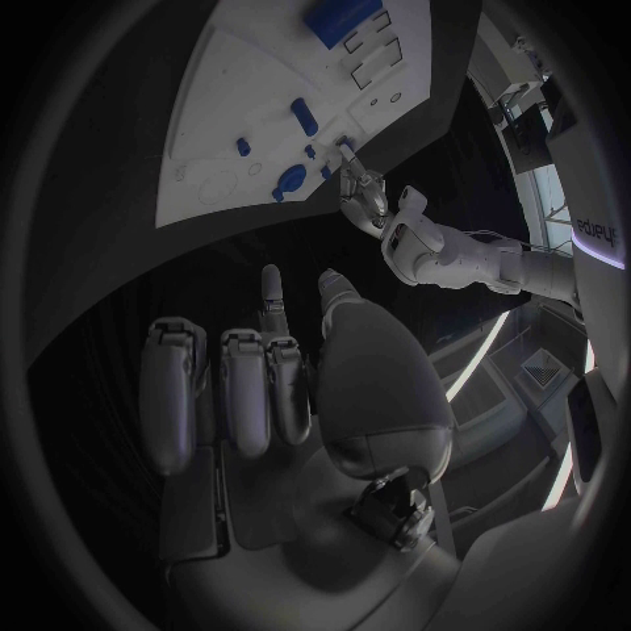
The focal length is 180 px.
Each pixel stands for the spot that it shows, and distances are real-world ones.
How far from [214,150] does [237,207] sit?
0.161 m

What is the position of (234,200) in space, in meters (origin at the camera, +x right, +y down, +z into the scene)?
(-0.136, -0.161, 0.269)

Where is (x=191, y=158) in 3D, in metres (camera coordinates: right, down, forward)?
(-0.122, -0.126, 0.126)

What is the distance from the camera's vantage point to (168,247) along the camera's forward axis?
249 millimetres

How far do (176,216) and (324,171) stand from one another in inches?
12.02

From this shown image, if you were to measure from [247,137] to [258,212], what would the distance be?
9.15 inches

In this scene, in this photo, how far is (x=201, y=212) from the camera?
0.762 feet

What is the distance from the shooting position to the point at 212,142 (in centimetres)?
12.8

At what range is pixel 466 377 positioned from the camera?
3.979ft

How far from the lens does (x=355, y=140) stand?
0.946ft

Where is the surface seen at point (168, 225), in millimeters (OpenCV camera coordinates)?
(-219, -110, 205)

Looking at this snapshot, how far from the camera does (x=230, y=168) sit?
0.196 meters

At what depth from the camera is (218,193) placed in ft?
0.739

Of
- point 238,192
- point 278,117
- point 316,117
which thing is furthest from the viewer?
point 238,192

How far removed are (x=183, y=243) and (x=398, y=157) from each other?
70.5cm

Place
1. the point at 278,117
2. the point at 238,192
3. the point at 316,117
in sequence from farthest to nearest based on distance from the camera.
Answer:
1. the point at 238,192
2. the point at 316,117
3. the point at 278,117

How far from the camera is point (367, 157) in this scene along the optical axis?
16.03 inches

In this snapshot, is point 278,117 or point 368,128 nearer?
point 278,117

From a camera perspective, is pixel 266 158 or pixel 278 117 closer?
pixel 278 117

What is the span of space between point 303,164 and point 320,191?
0.655ft

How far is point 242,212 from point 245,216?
23mm

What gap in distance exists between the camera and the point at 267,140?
17.4cm
